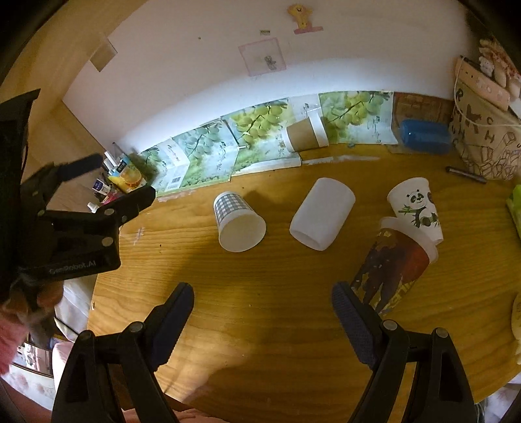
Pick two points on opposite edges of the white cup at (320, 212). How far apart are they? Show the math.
Physical size ≈ 6.1 cm
Edges: (303, 202), (342, 225)
Size in the image = √((342 - 303)² + (225 - 202)²) = 45 px
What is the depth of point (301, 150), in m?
0.377
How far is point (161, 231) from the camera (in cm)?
41.6
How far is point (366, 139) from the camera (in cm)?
35.1
